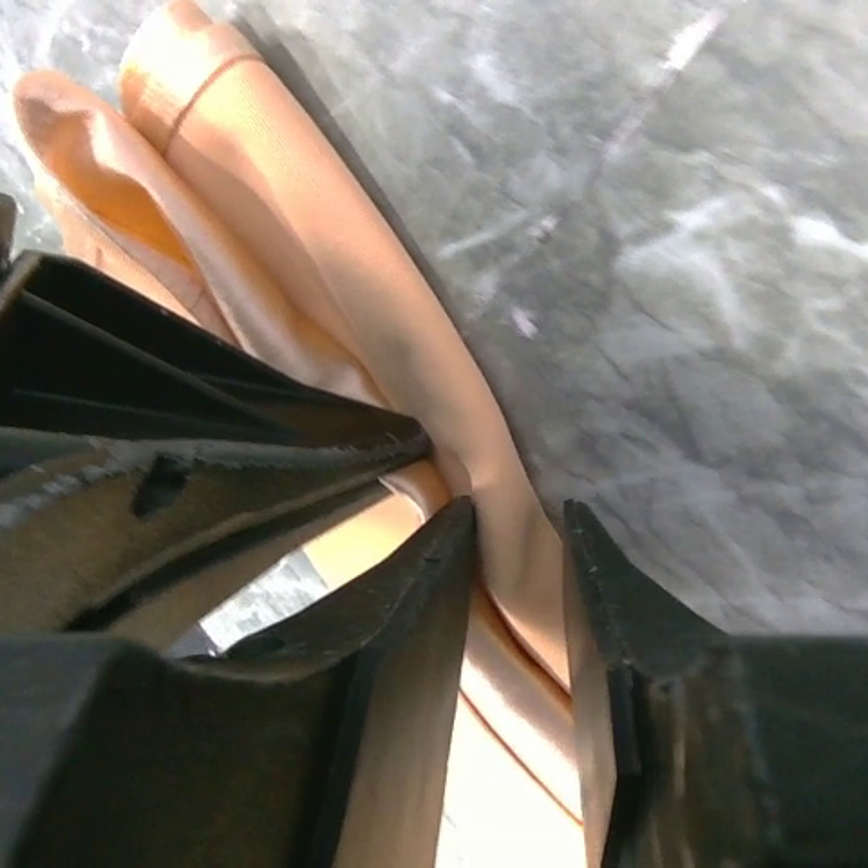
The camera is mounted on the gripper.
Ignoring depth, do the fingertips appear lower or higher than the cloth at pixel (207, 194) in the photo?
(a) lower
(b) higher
(a) lower
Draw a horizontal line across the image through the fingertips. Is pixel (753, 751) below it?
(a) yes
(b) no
(a) yes
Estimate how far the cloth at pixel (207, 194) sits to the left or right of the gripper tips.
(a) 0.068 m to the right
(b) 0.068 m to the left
(b) 0.068 m to the left
